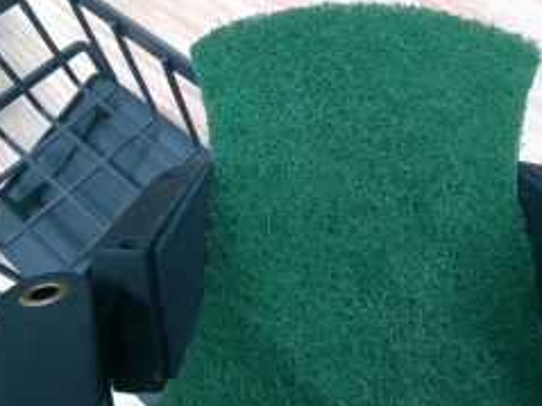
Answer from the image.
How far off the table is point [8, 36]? 0 centimetres.
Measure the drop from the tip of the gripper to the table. 12 centimetres.
